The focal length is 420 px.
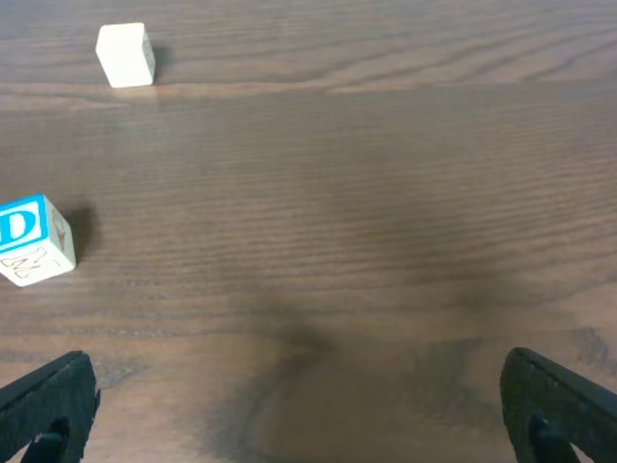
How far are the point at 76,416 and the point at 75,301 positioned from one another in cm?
13.3

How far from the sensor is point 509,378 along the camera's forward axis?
3.63 inches

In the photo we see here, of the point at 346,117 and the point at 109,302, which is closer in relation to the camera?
the point at 109,302

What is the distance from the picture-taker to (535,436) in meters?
0.082

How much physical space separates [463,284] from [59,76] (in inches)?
12.10

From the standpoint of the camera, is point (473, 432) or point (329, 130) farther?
point (329, 130)

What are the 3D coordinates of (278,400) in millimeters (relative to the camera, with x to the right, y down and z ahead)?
(-13, 74, 182)

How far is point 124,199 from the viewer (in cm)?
23.7

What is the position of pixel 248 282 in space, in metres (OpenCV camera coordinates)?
(-0.031, 0.026, 0.212)

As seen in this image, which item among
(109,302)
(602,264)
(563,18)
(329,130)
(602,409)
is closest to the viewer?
(602,409)

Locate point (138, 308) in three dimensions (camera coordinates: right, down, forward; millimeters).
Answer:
(-84, 38, 203)

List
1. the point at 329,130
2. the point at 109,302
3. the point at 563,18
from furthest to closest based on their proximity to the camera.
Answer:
the point at 563,18, the point at 329,130, the point at 109,302

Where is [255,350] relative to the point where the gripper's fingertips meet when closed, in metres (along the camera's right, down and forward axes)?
(-0.021, 0.021, 0.099)

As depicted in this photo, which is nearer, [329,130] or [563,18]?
[329,130]

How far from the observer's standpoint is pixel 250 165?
25.4 cm

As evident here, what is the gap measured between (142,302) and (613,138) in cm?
30.4

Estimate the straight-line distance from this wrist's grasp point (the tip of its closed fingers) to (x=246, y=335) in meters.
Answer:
0.107

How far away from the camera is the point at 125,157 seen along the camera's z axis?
0.836 feet

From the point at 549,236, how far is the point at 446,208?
0.184 ft

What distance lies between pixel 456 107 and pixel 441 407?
197mm

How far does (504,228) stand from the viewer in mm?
234

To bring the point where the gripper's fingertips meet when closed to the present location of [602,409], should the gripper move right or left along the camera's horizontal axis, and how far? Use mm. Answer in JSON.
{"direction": "right", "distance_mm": 50}

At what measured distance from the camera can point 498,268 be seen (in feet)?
0.724

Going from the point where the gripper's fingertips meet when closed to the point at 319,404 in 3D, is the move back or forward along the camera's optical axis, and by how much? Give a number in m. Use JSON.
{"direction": "forward", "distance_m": 0.087}

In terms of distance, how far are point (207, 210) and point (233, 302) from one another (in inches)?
2.34

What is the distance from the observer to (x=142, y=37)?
0.274 metres

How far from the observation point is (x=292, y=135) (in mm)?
268
